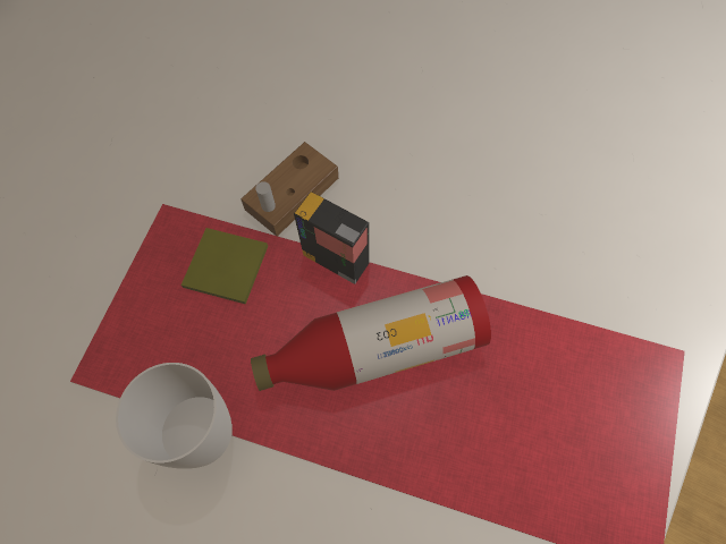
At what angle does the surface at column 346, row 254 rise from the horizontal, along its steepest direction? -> 90 degrees
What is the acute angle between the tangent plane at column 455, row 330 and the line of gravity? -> 52 degrees
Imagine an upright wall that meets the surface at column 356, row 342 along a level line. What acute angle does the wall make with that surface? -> 76 degrees
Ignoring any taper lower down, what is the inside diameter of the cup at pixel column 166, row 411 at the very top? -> 3 inches
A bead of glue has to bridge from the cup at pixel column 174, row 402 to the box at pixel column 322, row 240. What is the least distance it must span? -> 6 inches
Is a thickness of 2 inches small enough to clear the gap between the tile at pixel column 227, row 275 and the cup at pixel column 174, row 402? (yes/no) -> yes
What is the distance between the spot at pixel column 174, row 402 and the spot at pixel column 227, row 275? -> 5 inches
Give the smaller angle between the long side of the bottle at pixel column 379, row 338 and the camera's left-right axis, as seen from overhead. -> 17 degrees
